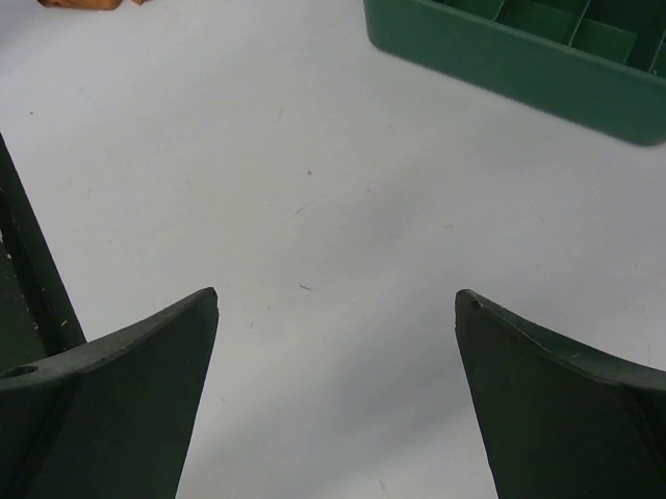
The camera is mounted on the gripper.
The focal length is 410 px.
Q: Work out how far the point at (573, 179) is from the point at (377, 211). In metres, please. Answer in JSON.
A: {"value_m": 0.174}
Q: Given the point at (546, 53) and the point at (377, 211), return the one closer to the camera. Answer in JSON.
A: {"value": "point at (546, 53)"}
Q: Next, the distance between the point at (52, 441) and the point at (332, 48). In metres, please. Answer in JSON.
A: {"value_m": 0.421}
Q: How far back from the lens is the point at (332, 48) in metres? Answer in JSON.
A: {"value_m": 0.412}
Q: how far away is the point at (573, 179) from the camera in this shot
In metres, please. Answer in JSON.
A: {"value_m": 0.353}
